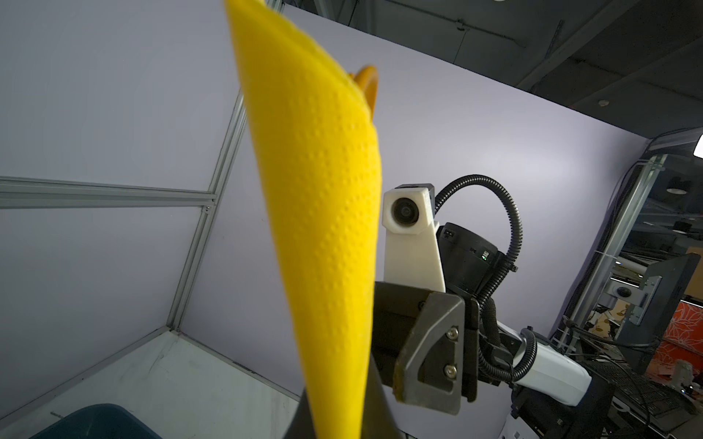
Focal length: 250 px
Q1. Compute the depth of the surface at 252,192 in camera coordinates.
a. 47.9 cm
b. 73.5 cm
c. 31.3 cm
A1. b

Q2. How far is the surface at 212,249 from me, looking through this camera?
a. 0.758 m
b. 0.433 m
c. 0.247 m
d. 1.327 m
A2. a

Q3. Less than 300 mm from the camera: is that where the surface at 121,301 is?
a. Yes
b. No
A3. b

